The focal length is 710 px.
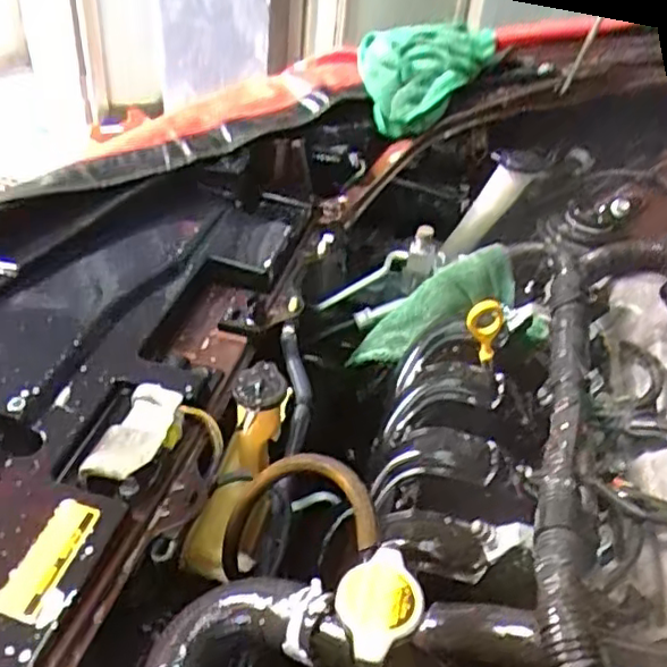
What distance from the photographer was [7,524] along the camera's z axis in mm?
433

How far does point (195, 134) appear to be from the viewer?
0.724 metres

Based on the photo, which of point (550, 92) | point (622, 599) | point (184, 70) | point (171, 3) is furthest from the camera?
point (184, 70)

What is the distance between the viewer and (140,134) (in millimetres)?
722

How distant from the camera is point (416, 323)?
2.277ft

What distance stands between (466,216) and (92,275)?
434 millimetres

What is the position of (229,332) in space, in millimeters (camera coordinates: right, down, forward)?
(-91, 0, 623)

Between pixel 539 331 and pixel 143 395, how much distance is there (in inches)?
14.26

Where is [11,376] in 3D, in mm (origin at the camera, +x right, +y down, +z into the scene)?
(-233, 31, 513)

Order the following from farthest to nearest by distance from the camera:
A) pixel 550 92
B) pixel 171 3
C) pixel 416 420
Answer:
1. pixel 171 3
2. pixel 550 92
3. pixel 416 420

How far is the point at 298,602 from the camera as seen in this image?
41.7 centimetres

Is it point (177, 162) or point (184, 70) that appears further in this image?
point (184, 70)

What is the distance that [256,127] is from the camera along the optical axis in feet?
2.419

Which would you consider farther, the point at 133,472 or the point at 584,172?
the point at 584,172

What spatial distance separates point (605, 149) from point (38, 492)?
779mm

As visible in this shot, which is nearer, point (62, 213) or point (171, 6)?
point (62, 213)

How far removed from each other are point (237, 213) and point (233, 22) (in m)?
1.047

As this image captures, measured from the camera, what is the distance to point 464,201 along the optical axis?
83.8 cm

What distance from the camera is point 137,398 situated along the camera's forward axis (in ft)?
1.698

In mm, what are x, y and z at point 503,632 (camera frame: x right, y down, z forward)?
(98, 174, 412)

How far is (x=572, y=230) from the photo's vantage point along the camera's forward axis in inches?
30.15

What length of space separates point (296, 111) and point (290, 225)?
0.122 meters

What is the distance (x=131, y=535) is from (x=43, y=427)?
10.2 cm
